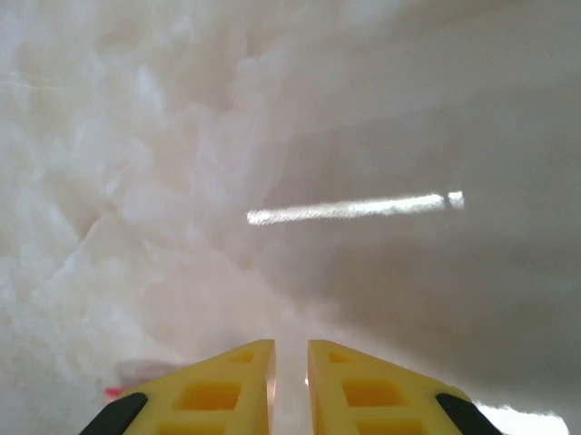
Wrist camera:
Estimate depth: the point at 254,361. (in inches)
3.0
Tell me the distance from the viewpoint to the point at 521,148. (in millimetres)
71
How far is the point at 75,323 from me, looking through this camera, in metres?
0.164
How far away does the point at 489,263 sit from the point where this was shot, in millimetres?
78
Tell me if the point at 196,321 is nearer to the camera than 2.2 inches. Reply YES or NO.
NO.
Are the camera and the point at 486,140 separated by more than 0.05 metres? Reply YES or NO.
YES.
